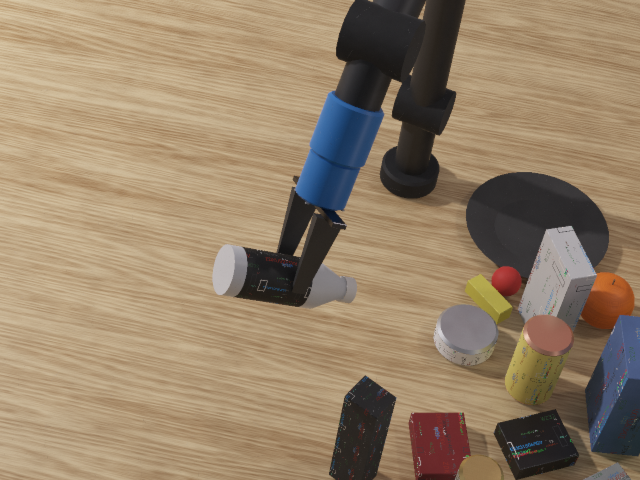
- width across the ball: 0.04 m
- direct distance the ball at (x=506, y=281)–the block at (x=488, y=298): 0.04 m
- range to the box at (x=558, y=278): 1.62 m
